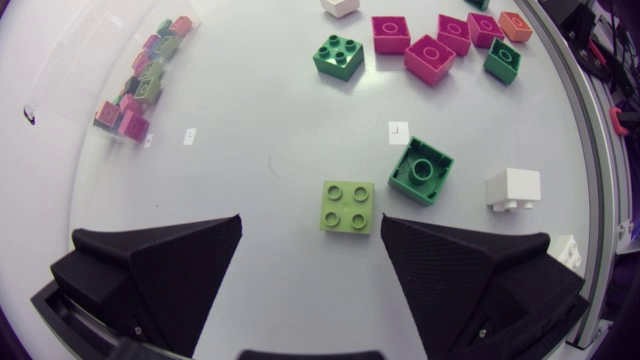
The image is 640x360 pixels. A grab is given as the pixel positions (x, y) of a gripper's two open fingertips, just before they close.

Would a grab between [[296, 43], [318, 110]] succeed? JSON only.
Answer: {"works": false, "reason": "slips"}

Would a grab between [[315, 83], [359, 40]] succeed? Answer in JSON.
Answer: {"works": true}

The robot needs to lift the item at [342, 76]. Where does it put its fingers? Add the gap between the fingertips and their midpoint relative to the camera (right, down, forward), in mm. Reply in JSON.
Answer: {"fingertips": [[328, 34], [350, 101]], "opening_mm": 85, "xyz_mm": [24, -87, 182]}

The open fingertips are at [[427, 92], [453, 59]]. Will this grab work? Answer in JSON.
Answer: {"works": true}

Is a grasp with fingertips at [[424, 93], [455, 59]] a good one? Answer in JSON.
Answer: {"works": true}

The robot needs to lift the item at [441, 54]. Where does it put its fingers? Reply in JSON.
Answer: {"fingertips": [[393, 66], [460, 66]]}

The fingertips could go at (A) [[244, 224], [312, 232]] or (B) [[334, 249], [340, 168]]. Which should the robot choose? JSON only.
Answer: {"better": "B", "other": "misses"}

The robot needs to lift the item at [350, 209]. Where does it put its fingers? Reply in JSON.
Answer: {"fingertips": [[309, 206], [389, 211]]}

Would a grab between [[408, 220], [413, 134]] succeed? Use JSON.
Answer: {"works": true}

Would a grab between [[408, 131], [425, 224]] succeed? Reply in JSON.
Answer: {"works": true}

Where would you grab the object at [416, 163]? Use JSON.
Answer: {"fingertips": [[383, 156], [450, 195]]}

